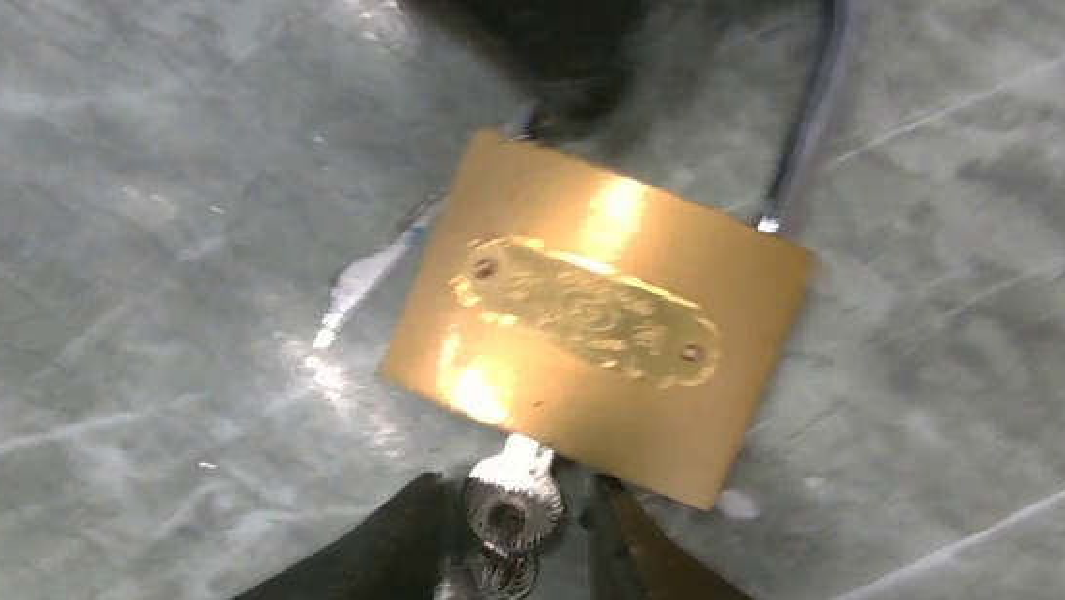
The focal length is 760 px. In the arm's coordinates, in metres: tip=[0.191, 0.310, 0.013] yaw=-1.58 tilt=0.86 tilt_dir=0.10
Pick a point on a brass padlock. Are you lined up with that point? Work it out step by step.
Brass padlock: at (599, 315)
Going straight down, the gripper lands at: (515, 491)
Gap right in the picture ≈ 0.017 m
Gap up in the picture ≈ 0.033 m
Picture right, in the arm's axes = (cos(yaw), sin(yaw)) = (cos(-1.58), sin(-1.58)) = (-0.009, -1.000)
Picture up, in the arm's axes = (-sin(yaw), cos(yaw)) = (1.000, -0.009)
Move = gap right × picture right + gap up × picture up = 0.017 × (-0.009, -1.000) + 0.033 × (1.000, -0.009) = (0.033, -0.017) m
Target = tip + move = (0.191, 0.310) + (0.033, -0.017) = (0.224, 0.293) m
Length of the move = √(0.033² + (-0.017)²) = 0.037 m
Lined up (within 0.02 m)? 0.037 ≥ 0.02, so no
